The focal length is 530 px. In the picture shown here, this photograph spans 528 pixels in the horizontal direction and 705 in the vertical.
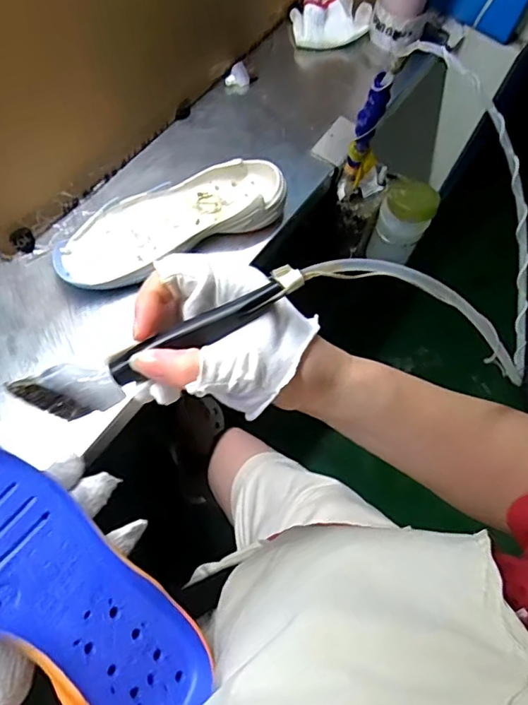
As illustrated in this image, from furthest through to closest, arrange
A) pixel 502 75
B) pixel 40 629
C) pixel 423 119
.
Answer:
pixel 423 119
pixel 502 75
pixel 40 629

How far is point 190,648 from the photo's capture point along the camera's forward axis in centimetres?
34.5

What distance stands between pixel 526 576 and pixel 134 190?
60.7 cm

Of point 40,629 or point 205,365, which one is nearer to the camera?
point 205,365

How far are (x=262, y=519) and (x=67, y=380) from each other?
41.9 cm

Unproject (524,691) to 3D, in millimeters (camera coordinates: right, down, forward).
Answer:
(85, 110, 172)

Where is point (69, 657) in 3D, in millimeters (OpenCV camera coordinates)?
(-112, 175, 303)

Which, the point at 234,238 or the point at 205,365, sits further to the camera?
the point at 234,238

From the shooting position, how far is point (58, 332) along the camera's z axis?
1.903 feet

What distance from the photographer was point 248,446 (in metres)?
0.743

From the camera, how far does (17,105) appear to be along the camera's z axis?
0.538 metres

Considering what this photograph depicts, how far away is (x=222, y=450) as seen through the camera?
0.761 meters

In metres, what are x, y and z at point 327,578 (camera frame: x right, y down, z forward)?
(0.031, 0.111, 0.258)

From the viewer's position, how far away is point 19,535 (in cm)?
31.6

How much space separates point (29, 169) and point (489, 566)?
0.580 meters

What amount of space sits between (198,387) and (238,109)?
2.016ft

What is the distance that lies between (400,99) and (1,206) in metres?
0.618

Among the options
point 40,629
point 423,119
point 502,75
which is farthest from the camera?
point 423,119

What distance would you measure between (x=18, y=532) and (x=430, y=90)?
1.024 meters

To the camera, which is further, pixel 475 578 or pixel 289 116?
pixel 289 116

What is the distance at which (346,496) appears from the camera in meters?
0.613

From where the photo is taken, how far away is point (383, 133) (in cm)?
110.6

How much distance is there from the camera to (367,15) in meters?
0.860
